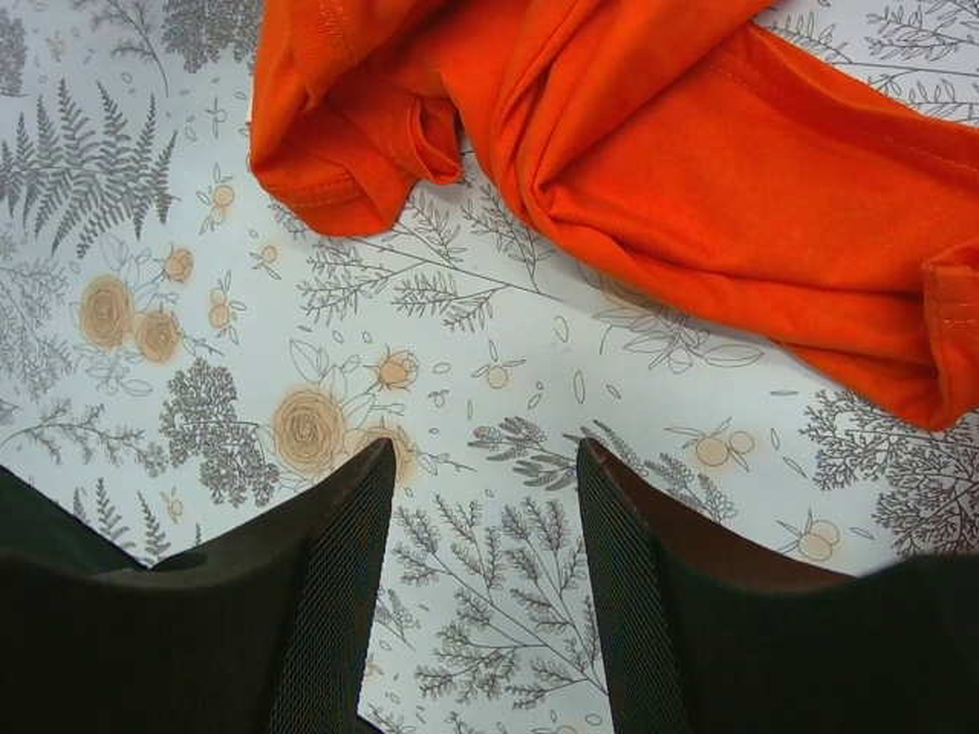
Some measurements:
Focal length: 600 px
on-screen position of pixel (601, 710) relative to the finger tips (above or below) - Below.
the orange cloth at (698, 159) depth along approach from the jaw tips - 0.12 metres.
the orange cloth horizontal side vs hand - Right.
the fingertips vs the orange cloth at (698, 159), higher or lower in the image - Lower.
